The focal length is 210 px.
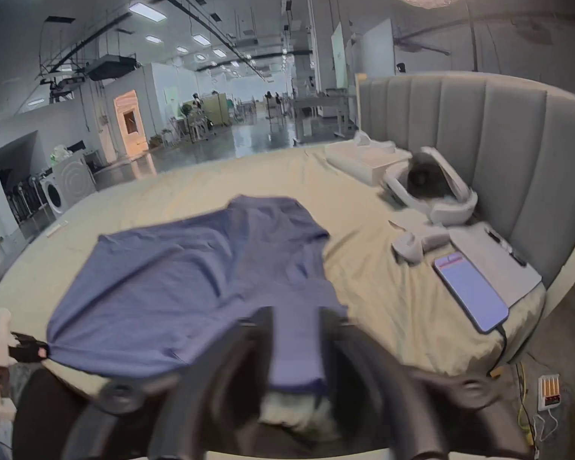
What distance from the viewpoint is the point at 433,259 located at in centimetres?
33.5

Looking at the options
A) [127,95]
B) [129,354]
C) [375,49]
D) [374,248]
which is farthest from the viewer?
[127,95]

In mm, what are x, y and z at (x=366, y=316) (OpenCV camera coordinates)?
(109, 121, 271)

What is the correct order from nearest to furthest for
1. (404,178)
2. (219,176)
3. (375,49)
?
(404,178)
(219,176)
(375,49)

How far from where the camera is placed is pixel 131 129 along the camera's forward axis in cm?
556.9

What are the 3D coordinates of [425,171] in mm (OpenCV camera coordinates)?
(391, -162, 510)

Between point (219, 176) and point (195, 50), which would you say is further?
point (195, 50)

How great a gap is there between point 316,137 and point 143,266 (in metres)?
3.659

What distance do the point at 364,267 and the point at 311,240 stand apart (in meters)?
0.114

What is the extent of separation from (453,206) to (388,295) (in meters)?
0.256

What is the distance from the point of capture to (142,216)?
629 millimetres

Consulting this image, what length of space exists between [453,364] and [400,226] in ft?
0.993

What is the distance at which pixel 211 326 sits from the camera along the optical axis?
11.03 inches

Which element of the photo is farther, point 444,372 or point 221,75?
point 221,75

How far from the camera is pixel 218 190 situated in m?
0.713

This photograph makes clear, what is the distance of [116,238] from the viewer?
0.525 metres

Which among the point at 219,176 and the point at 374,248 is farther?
the point at 219,176

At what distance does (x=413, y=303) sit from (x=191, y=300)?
0.352m

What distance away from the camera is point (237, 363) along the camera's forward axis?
0.216 ft

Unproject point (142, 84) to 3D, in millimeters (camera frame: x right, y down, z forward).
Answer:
(-4761, -4640, 4811)

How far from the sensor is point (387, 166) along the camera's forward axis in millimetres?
595

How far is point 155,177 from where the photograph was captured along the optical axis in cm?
102.5

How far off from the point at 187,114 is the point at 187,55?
2.248 meters
